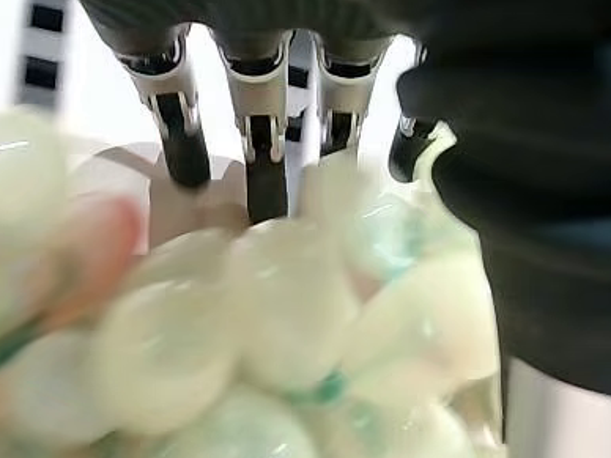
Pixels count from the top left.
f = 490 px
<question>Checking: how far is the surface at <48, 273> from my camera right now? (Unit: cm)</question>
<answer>9.9cm</answer>
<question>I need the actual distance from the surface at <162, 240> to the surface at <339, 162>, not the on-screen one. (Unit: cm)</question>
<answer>5.2cm</answer>
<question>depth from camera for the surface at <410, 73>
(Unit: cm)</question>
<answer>6.3cm</answer>
